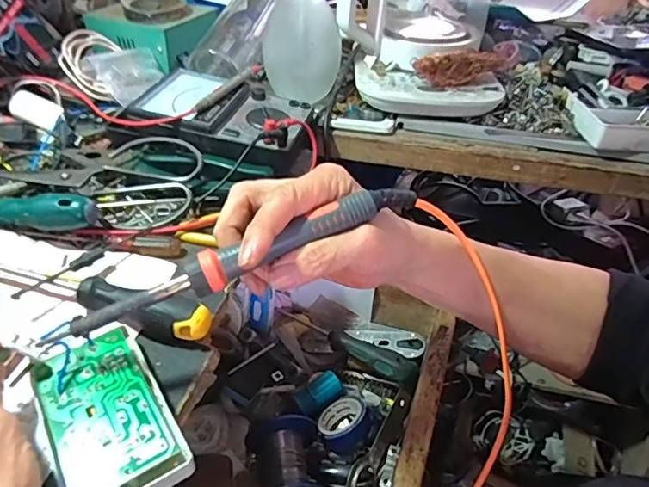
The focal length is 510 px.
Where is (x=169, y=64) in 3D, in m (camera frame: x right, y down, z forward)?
(-0.186, -0.214, 0.610)

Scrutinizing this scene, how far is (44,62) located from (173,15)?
0.153 m

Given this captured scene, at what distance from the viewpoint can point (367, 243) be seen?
31.2 cm

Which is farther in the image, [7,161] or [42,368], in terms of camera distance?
[7,161]

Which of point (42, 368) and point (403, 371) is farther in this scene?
point (403, 371)

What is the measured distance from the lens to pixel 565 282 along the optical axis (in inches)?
15.20

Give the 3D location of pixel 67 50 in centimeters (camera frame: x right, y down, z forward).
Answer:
(-29.0, -21.8, 57.5)

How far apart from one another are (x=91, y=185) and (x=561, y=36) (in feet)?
1.879

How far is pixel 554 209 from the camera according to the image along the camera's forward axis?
33.68 inches

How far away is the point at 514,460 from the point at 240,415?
611 millimetres

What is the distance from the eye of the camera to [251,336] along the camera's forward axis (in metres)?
0.570

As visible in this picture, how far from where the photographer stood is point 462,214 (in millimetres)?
906

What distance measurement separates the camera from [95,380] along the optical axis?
30.4 centimetres

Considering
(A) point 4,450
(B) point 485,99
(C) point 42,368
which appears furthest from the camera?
(B) point 485,99

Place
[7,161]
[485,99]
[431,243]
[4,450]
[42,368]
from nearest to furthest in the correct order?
[4,450] < [42,368] < [431,243] < [7,161] < [485,99]

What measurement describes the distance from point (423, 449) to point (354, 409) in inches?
4.61

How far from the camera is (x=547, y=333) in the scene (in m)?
0.390

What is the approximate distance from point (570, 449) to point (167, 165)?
825 mm

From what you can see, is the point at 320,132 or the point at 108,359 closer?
the point at 108,359

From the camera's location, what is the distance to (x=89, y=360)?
1.026ft

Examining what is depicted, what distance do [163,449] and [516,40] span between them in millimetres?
616

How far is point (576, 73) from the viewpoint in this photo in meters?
0.586

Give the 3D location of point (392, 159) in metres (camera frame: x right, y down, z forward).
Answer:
(0.077, -0.094, 0.570)
